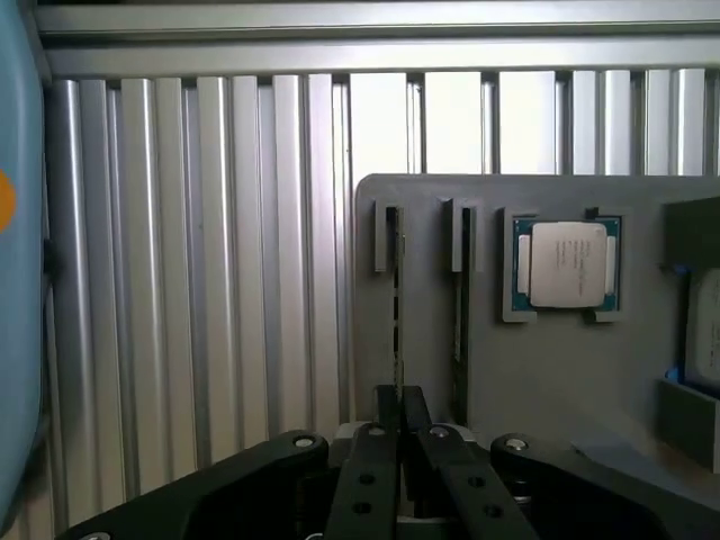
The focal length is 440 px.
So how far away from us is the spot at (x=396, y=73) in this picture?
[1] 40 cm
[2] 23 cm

2

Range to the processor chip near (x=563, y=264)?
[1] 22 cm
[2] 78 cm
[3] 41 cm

1

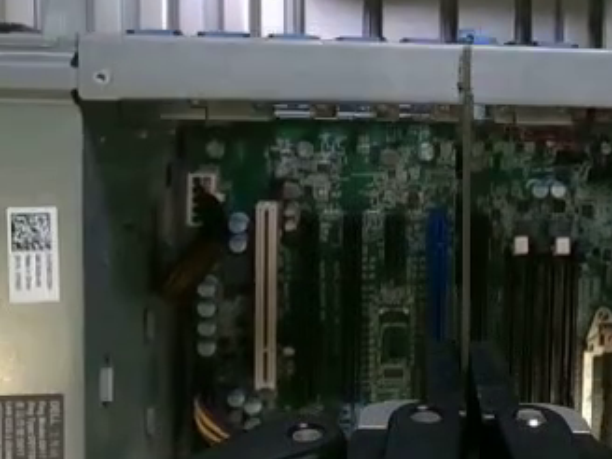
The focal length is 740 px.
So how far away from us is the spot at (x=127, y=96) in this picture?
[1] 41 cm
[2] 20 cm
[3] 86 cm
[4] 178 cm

2

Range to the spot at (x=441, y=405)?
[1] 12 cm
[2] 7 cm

1

